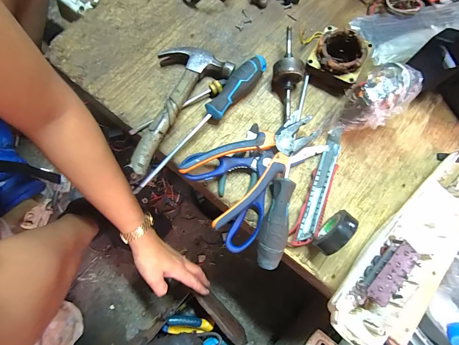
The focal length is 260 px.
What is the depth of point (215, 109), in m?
0.352
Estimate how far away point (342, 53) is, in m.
0.366
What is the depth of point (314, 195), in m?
0.340
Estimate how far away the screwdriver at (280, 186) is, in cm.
35.1
